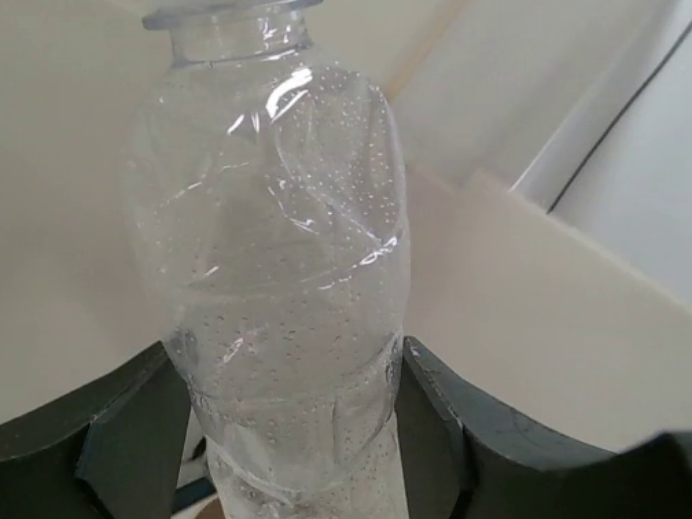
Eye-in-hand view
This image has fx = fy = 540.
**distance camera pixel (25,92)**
385 millimetres

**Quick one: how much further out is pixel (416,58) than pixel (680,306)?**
122 millimetres

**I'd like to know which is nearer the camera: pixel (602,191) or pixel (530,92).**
pixel (530,92)

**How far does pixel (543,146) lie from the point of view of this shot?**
1016 millimetres

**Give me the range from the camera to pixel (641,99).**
1026 millimetres

